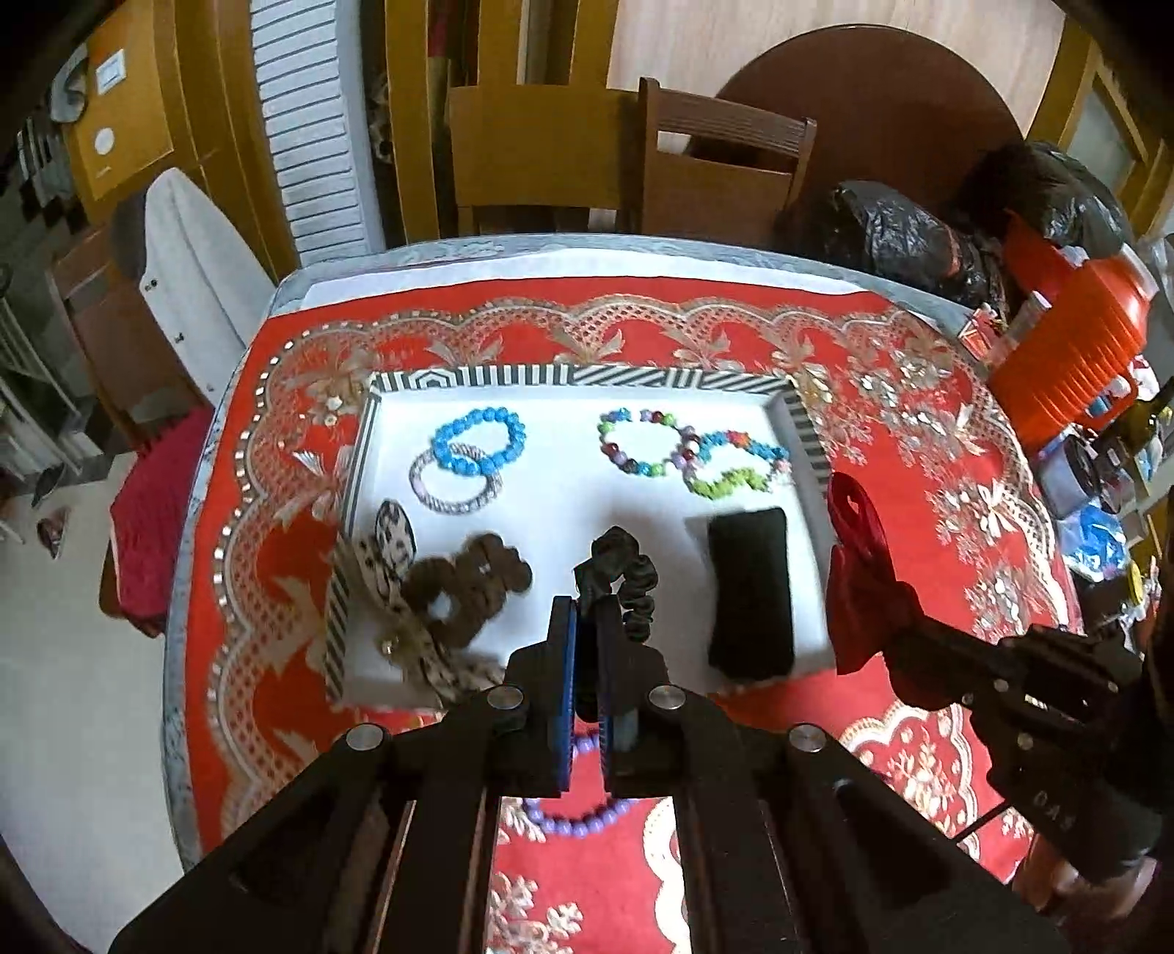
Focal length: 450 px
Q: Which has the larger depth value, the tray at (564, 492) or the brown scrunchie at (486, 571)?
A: The tray.
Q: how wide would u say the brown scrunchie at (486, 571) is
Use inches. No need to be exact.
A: Approximately 2 inches.
